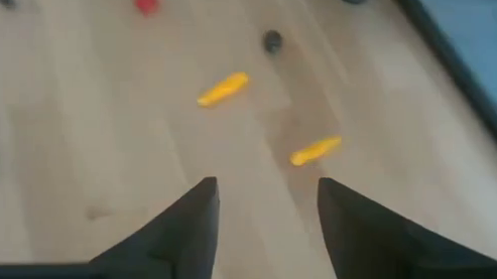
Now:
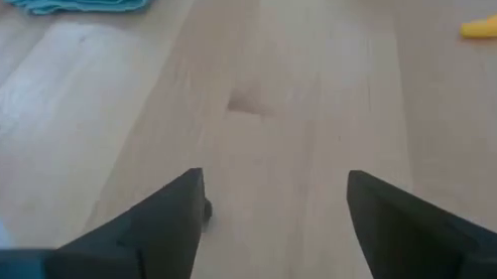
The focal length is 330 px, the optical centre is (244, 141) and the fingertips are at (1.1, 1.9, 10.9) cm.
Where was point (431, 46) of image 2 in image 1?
[188, 120]
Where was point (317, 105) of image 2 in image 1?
[144, 193]
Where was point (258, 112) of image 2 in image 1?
[111, 213]
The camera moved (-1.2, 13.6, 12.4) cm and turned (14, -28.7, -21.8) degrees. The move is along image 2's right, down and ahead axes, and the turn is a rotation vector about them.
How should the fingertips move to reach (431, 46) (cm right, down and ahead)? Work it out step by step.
In image 1: (188, 120)
Lens distortion: small
With the camera's turn undone = (188, 120) rotated by (-14, 28.7, 21.8) degrees = (351, 215)
Shift in y = 215 - 46 = 169 px
Pixels from centre = 215 - 141 = 74 px
Depth = (focal length * move down - pixels from centre * move ahead) / shift = (330 * 13.6 - 74 * 12.4) / 169 = (4488 - 917.6) / 169 = 3570.4 / 169 = 21.1 cm
Right of the camera = (x - centre x) * depth / focal length = (431 - 244) * 21.1 / 330 = 12.0 cm
Down from the camera = (y - centre y) * depth / focal length = (46 - 141) * 21.1 / 330 = -6.1 cm
Offset = (right, down, depth) - fingertips = (12.0, -6.1, 21.1) - (1.1, 1.9, 10.9) = (10.9, -8.0, 10.2) cm
Is that point where the fingertips would close? no
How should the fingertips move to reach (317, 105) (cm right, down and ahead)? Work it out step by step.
In image 1: (144, 193)
Lens distortion: small
With the camera's turn undone = (144, 193) rotated by (-14, 28.7, 21.8) degrees = (281, 266)
Shift in y = 266 - 105 = 161 px
Pixels from centre = 266 - 141 = 125 px
Depth = (focal length * move down - pixels from centre * move ahead) / shift = (330 * 13.6 - 125 * 12.4) / 161 = (4488 - 1550) / 161 = 2938 / 161 = 18.2 cm
Right of the camera = (x - centre x) * depth / focal length = (317 - 244) * 18.2 / 330 = 4.0 cm
Down from the camera = (y - centre y) * depth / focal length = (105 - 141) * 18.2 / 330 = -2.0 cm
Offset = (right, down, depth) - fingertips = (4.0, -2.0, 18.2) - (1.1, 1.9, 10.9) = (2.9, -3.9, 7.3) cm
Is that point where the fingertips would close? no
